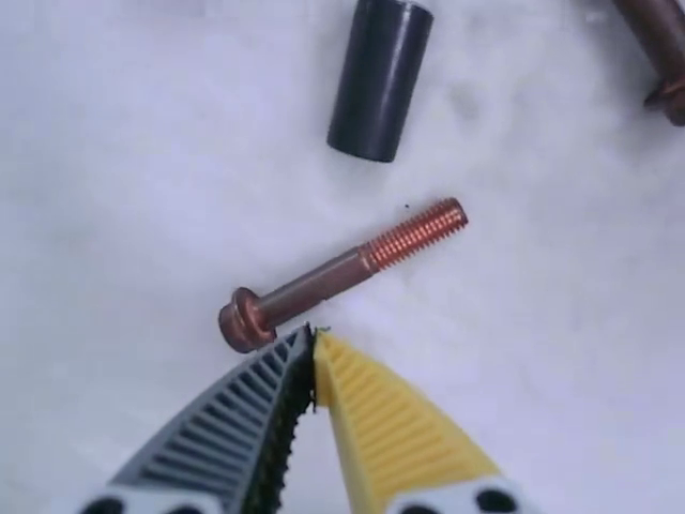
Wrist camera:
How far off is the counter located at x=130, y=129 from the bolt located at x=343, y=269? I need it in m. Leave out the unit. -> 0.069
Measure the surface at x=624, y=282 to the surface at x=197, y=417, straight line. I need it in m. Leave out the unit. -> 0.118
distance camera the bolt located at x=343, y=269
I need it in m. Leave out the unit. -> 0.136
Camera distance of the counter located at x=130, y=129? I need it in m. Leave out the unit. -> 0.131
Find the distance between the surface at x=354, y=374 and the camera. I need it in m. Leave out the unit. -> 0.111
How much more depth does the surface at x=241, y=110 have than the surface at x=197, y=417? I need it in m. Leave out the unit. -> 0.034
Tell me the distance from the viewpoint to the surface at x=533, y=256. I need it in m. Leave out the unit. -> 0.136
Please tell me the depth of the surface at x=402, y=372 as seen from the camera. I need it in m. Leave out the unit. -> 0.150
